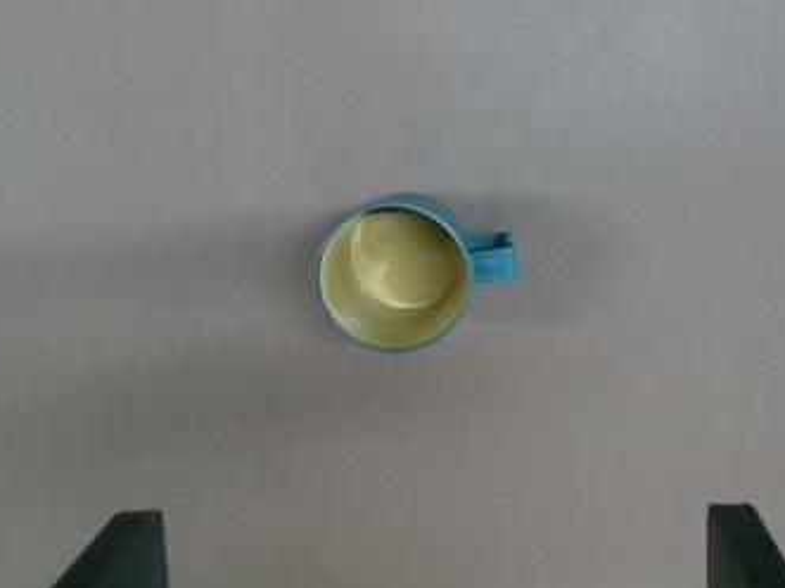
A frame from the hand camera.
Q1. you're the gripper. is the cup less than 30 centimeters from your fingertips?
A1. No.

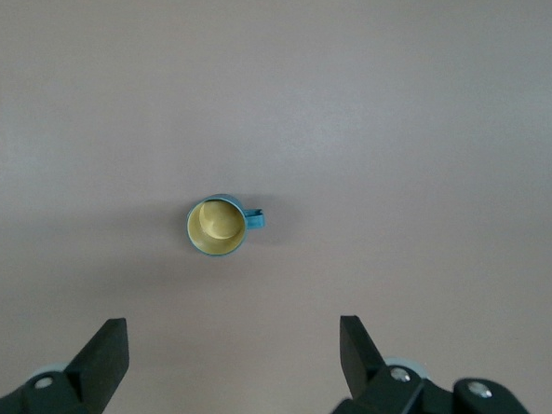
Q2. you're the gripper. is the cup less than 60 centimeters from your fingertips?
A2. Yes.

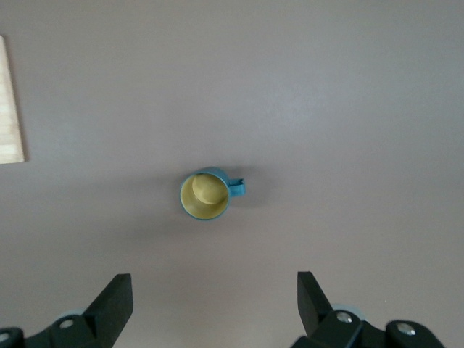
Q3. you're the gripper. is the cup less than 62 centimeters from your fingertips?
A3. Yes.

